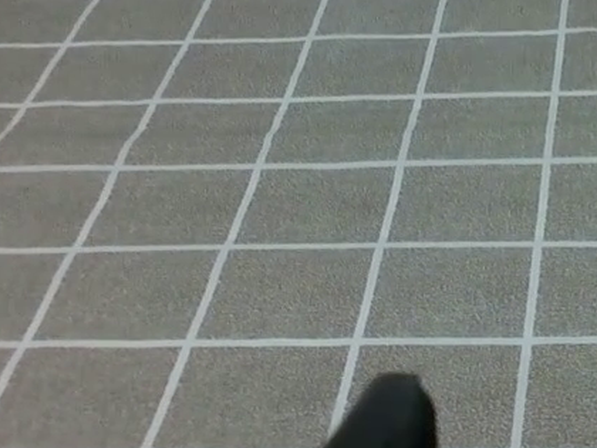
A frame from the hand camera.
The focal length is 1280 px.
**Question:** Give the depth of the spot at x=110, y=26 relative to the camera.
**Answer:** roughly 19.5 in

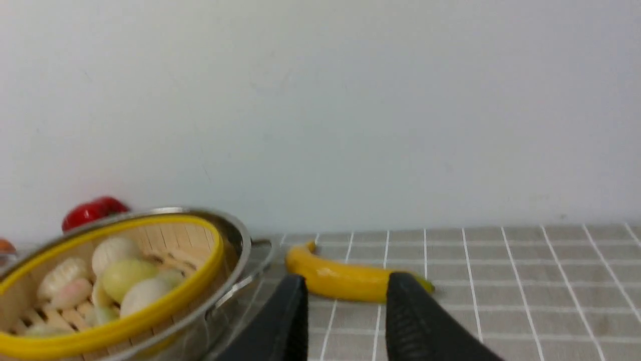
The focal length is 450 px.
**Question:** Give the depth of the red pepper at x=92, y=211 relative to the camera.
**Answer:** roughly 24.7 in

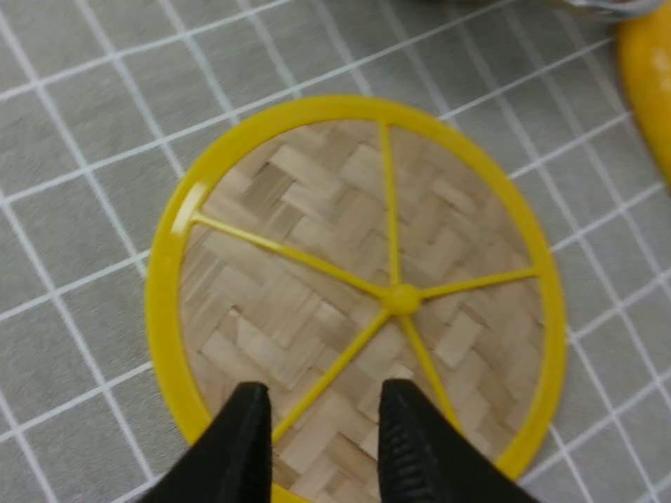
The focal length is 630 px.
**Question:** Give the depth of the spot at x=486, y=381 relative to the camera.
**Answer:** roughly 13.0 in

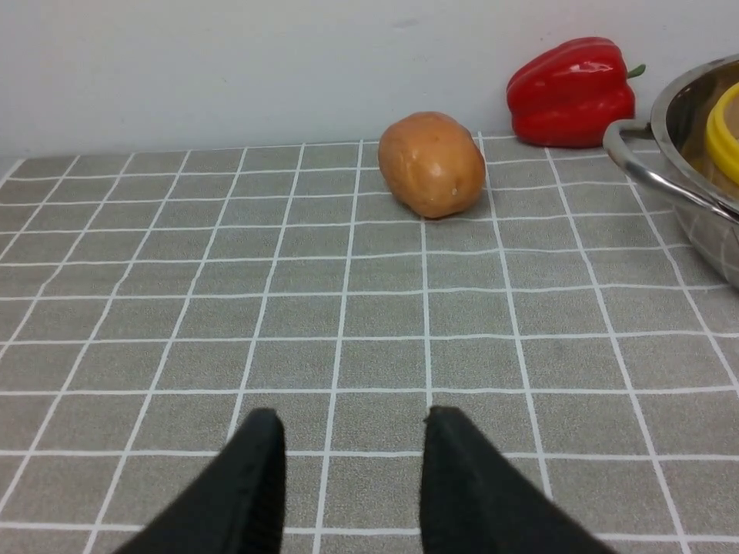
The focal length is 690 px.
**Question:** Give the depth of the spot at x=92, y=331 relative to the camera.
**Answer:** roughly 14.8 in

